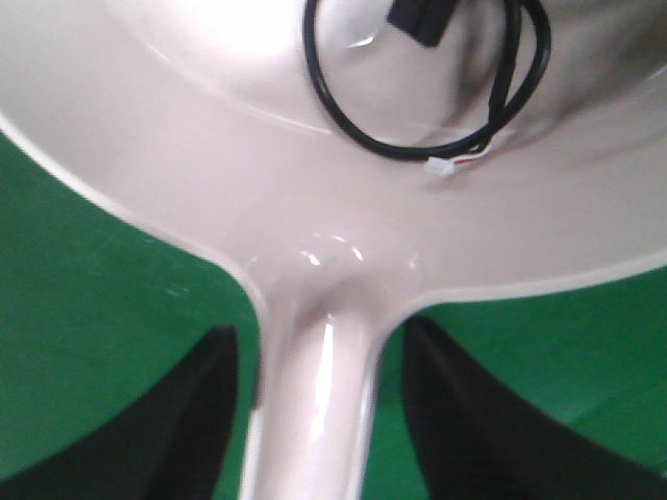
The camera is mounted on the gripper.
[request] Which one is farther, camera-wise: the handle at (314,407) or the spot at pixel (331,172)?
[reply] The spot at pixel (331,172)
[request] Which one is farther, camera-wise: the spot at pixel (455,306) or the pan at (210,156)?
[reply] The spot at pixel (455,306)
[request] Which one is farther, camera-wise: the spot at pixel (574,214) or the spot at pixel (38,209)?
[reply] The spot at pixel (38,209)
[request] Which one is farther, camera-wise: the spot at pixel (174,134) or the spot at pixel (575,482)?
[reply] The spot at pixel (174,134)
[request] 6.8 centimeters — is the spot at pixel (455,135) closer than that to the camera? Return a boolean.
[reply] False
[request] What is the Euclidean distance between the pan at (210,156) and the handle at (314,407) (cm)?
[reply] Approximately 7 centimeters
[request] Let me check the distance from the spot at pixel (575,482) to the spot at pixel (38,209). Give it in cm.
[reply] Approximately 21 centimeters
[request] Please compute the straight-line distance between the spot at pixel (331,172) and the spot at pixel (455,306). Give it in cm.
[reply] Approximately 8 centimeters
